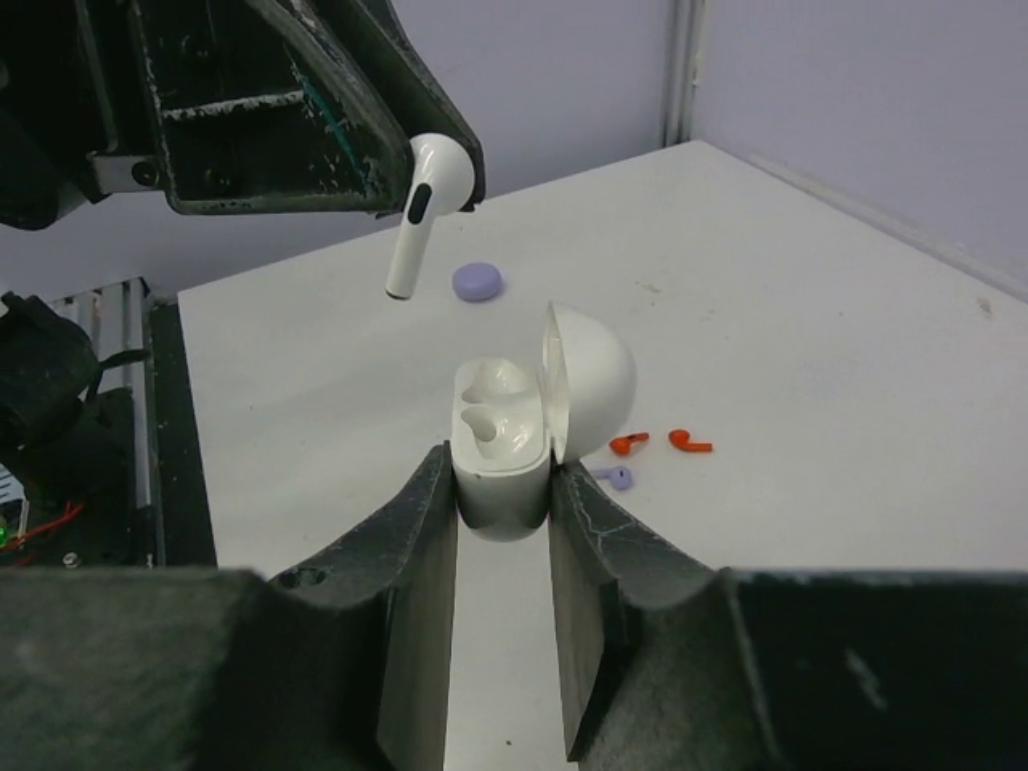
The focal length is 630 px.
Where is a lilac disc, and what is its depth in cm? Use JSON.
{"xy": [476, 280], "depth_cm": 61.3}
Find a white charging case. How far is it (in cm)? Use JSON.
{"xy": [522, 421], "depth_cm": 13.2}
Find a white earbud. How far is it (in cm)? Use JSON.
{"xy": [444, 169], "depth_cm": 12.1}
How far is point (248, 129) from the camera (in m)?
0.148
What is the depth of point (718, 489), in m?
0.434
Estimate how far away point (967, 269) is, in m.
0.592
